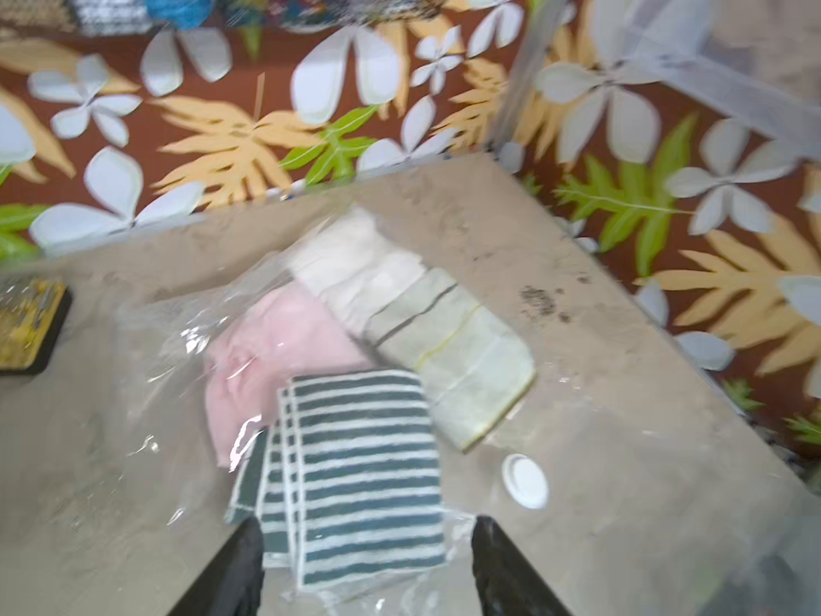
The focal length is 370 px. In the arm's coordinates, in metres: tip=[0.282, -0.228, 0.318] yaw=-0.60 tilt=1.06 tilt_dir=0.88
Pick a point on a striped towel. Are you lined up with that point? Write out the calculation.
Striped towel: at (362, 462)
Spot straight below the gripper: (319, 577)
Offset right in the picture ≈ 0.033 m
Offset up in the picture ≈ 0.088 m
Picture right, in the arm's axes = (cos(yaw), sin(yaw)) = (cos(-0.60), sin(-0.60)) = (0.825, -0.565)
Picture up, in the arm's axes = (-sin(yaw), cos(yaw)) = (0.565, 0.825)
Move = offset right × picture right + offset up × picture up = 0.033 × (0.825, -0.565) + 0.088 × (0.565, 0.825) = (0.077, 0.054) m
Goal = tip + move = (0.282, -0.228) + (0.077, 0.054) = (0.359, -0.174) m
Length of the move = √(0.077² + 0.054²) = 0.094 m
Lined up (within 0.02 m)? 0.094 ≥ 0.02, so no
